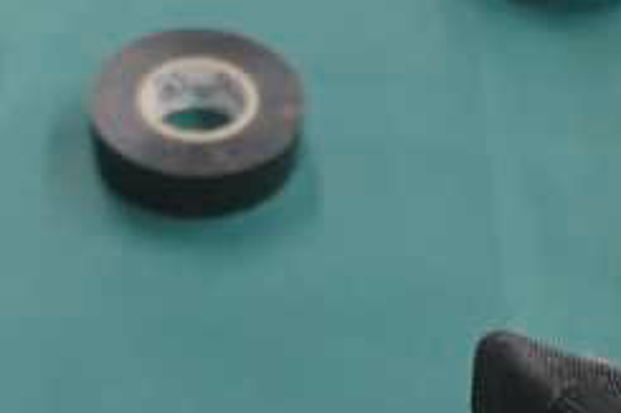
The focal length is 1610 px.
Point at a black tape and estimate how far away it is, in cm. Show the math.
Position in the image: (193, 107)
Edges: (92, 122), (300, 122)
Size in the image = 300 - 92 = 208 px
Actual size: about 6.3 cm
Distance = focal length * actual size / size in the image = 1610 * 6.3 / 208 = 48.8 cm
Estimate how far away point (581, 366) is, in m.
0.147
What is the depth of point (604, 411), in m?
0.132
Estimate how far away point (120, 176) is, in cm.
48.9
